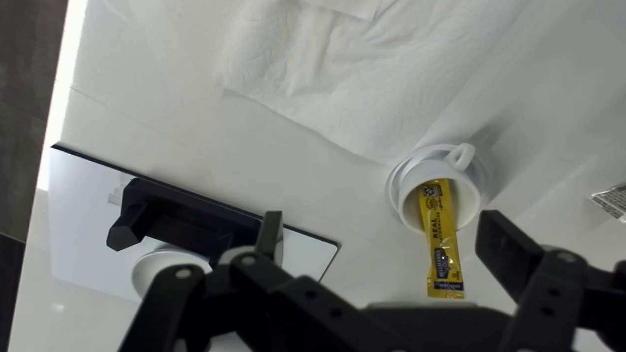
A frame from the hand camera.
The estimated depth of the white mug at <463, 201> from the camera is 30.6 cm.
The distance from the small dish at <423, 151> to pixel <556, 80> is 11.1 cm.
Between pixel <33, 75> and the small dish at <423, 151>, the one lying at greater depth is pixel <33, 75>.
